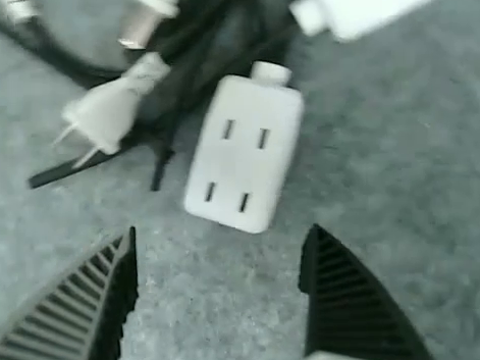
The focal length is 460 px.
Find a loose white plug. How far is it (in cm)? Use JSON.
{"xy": [106, 111], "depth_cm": 16.9}
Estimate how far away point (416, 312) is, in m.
0.16
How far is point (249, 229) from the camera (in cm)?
15.3
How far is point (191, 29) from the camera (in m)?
0.17
